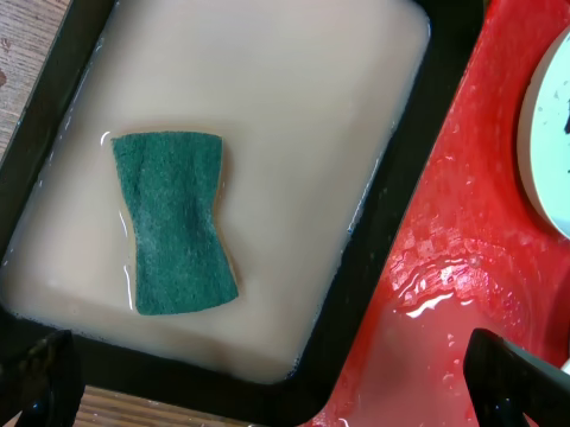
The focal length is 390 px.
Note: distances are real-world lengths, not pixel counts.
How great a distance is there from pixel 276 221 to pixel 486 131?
0.164 meters

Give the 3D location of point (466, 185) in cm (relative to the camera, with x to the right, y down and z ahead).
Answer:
(12.6, -1.9, 27.1)

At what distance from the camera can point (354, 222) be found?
24.4 centimetres

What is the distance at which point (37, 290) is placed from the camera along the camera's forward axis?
192 millimetres

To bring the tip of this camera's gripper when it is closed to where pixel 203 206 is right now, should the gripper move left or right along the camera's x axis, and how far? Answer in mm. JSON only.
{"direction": "left", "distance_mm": 40}

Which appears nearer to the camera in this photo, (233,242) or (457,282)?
(233,242)

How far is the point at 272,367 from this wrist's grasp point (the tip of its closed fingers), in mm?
156

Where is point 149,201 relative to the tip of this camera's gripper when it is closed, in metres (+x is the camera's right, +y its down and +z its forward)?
(-0.066, -0.041, 0.102)

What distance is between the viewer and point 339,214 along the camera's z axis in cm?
24.1

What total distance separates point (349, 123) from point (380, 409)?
196 mm

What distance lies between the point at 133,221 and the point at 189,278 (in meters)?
0.042

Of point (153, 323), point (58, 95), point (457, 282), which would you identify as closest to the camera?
point (58, 95)

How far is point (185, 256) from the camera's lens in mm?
206

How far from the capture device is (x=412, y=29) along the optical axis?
24.2 centimetres

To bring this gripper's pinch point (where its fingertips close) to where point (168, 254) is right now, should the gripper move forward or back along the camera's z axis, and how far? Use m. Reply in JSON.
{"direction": "forward", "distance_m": 0.107}

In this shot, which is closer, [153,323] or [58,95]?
[58,95]

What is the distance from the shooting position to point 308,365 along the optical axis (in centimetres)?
23.8

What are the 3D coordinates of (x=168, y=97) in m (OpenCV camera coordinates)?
(-0.062, -0.061, 0.203)

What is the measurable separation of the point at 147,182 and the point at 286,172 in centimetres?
7.8

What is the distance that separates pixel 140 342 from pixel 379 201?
0.528 feet

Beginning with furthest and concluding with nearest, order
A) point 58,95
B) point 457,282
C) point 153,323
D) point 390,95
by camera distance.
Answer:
1. point 457,282
2. point 390,95
3. point 153,323
4. point 58,95

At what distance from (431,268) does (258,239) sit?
0.418 feet

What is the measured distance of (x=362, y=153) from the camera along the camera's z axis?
24.2 centimetres

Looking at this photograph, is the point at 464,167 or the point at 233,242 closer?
the point at 233,242

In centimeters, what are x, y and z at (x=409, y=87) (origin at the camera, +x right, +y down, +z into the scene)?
(7.8, -8.0, 24.6)

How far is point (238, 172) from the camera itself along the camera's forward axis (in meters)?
0.218

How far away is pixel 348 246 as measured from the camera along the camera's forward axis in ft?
0.796
